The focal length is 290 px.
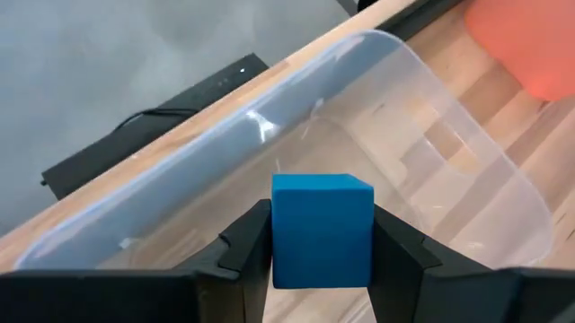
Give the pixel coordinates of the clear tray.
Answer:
(422, 143)

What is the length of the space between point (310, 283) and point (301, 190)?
2.8cm

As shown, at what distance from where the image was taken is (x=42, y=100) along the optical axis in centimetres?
102.9

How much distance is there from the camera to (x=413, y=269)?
64 millimetres

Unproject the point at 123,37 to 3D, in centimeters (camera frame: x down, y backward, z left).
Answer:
(-50.5, -114.4, 65.8)

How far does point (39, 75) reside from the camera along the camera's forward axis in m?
1.05

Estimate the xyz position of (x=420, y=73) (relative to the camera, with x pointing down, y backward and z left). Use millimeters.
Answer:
(-76, -243, -110)

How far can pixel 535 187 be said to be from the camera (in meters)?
0.23

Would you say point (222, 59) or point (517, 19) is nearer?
point (517, 19)

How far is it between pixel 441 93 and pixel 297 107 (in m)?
0.13

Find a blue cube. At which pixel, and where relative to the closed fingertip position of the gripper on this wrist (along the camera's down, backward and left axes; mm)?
(321, 231), offset (0, 25, 1)

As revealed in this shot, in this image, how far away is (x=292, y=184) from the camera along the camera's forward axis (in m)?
0.09

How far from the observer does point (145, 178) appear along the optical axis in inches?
5.87

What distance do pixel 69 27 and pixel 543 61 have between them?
1450mm

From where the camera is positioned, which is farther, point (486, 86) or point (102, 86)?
point (102, 86)

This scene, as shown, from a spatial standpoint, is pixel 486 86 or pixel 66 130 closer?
pixel 486 86

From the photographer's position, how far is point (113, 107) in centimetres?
106.3

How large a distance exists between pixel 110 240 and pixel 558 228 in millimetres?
318

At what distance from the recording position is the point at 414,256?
6.6 centimetres
